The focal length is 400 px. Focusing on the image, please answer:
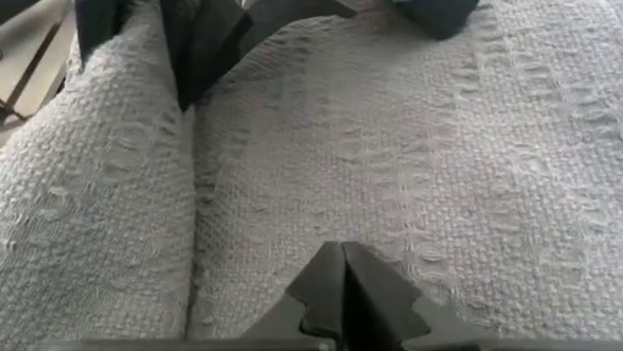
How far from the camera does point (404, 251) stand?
105 mm

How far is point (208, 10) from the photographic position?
0.456ft

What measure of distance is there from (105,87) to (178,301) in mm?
63

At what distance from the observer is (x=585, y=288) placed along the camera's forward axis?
3.61 inches

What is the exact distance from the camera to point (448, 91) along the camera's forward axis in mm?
135

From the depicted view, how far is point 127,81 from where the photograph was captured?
115mm

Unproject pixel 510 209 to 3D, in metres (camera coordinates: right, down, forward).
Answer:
(0.052, 0.009, 0.104)

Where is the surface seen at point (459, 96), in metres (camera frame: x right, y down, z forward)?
(0.049, -0.026, 0.133)

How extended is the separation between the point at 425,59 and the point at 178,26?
3.50 inches

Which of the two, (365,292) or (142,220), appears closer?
(365,292)

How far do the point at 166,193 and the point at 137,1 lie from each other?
6.9 cm

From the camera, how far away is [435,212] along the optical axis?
0.359 feet

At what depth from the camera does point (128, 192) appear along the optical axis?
4.14 inches

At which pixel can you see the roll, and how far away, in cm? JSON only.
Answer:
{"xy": [69, 203], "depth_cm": 9.3}

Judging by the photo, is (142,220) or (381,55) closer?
(142,220)

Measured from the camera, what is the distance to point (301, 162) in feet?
0.434

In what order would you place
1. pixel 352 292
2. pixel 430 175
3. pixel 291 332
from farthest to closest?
1. pixel 430 175
2. pixel 352 292
3. pixel 291 332

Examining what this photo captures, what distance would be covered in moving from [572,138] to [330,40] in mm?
94
